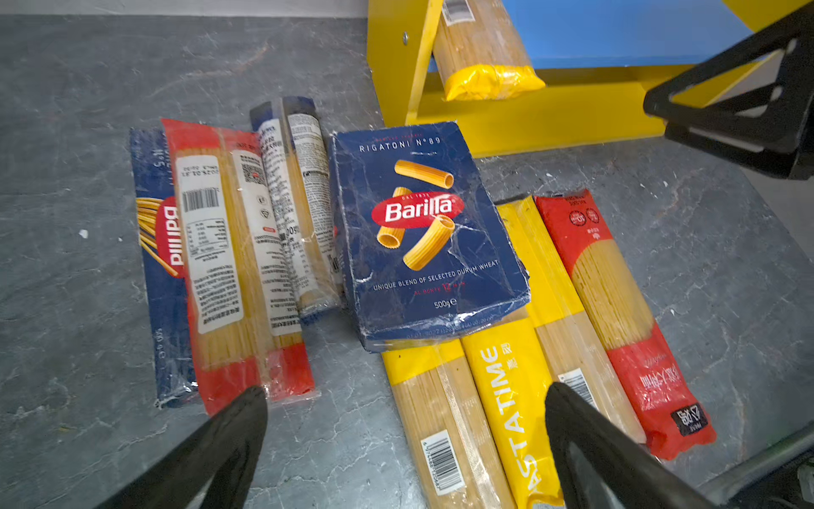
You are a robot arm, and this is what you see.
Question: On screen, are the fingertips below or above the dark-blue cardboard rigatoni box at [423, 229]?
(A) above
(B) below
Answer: B

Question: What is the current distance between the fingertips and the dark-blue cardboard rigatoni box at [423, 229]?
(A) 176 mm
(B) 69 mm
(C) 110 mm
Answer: A

